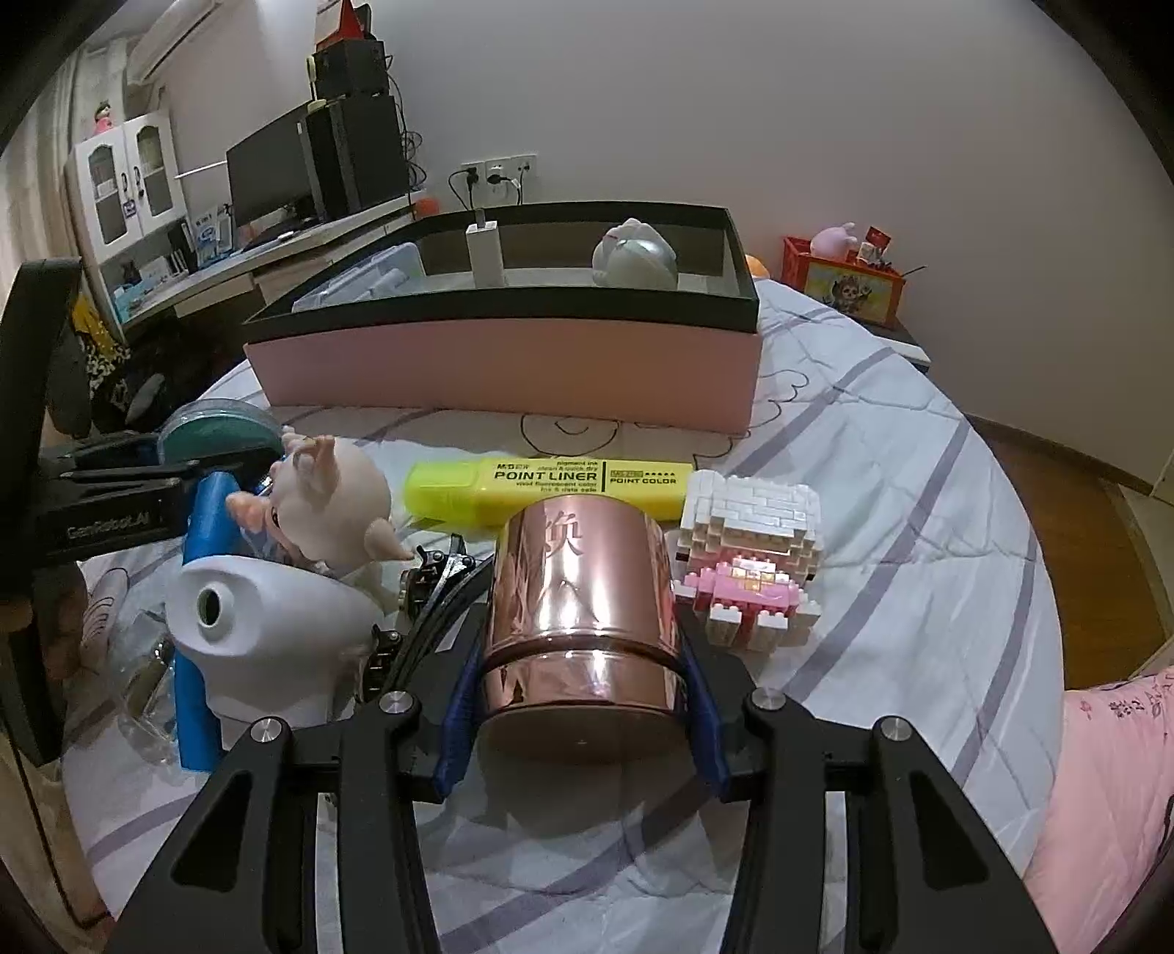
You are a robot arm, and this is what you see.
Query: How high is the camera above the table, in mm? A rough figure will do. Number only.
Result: 109
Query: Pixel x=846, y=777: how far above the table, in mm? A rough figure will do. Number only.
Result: 29
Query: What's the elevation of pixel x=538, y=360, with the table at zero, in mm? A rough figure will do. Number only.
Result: 25
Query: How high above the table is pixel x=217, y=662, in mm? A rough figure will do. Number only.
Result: 39
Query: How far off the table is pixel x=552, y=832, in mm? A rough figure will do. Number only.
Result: 0
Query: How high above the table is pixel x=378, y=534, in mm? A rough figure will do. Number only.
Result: 25
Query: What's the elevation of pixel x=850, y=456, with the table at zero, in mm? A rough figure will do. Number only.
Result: 0
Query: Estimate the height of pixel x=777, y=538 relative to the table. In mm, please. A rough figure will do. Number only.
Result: 21
